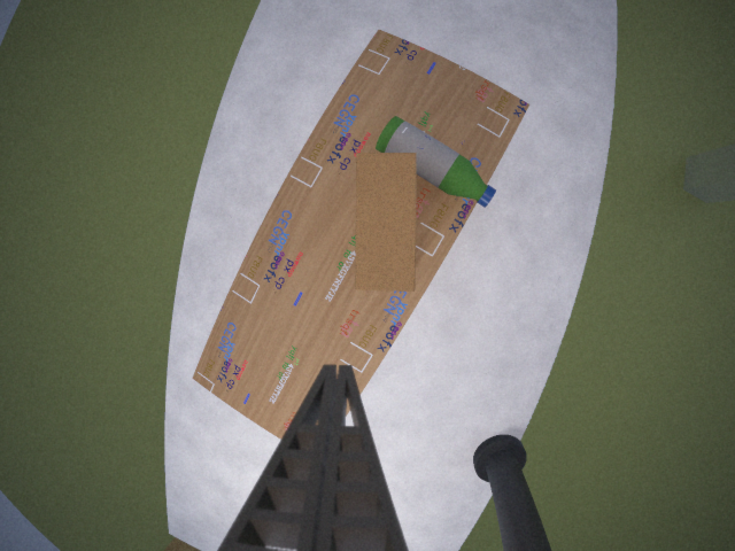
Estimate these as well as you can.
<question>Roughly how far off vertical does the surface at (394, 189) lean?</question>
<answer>90°</answer>
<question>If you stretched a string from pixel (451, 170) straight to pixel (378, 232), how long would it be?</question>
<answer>0.174 m</answer>
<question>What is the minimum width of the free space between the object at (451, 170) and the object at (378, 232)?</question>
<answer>0.008 m</answer>
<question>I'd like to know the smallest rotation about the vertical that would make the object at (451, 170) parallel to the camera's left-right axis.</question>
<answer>33°</answer>
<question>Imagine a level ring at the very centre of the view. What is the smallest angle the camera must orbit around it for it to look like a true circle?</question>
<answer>9°</answer>
